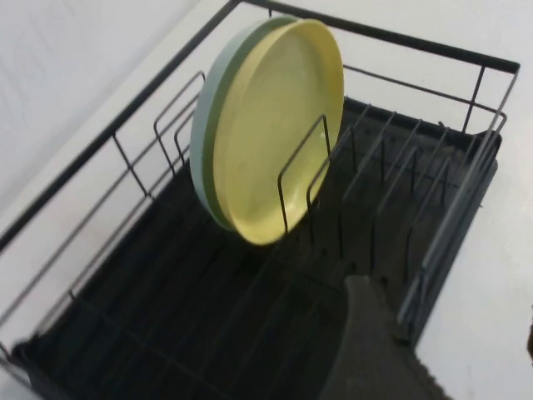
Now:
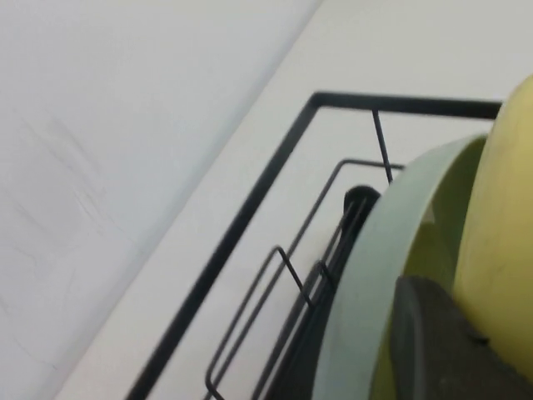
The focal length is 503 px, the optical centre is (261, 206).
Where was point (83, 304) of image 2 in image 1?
[68, 116]
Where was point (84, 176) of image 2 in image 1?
[76, 26]
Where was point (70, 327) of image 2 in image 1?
[59, 130]
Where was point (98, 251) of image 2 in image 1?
[81, 82]
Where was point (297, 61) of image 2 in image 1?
out of view
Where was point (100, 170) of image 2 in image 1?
[87, 24]
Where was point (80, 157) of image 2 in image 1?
[75, 11]
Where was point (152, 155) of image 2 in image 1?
[122, 21]
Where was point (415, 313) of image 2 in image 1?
on the gripper
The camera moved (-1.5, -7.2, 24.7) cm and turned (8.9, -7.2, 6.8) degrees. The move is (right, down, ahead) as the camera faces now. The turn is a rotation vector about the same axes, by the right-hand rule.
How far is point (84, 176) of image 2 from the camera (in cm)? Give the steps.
Same point in image 1: (76, 26)
Lens distortion: small
Corrected for the turn = (76, 26) rotated by (-8.9, 7.2, -6.8) degrees = (137, 133)
Shift in x = 137 - 84 = 53 px
Pixels from centre = 137 - 261 = -124 px
Depth = (focal length × move right - pixels from centre × move ahead) / shift = (503 × (-1.5) - (-124) × 24.7) / 53 = (-754.5 - (-3062.8)) / 53 = 2308.3 / 53 = 43.6 cm
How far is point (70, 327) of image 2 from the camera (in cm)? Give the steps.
Same point in image 1: (59, 130)
Lens distortion: small
Corrected for the turn = (59, 130) rotated by (-8.9, 7.2, -6.8) degrees = (128, 230)
Shift in y = 230 - 327 = -97 px
Pixels from centre = 230 - 206 = 24 px
Depth = (focal length × move down - pixels from centre × move ahead) / shift = (503 × (-7.2) - 24 × 24.7) / (-97) = (-3621.6 - 592.8) / (-97) = -4214.4 / (-97) = 43.4 cm
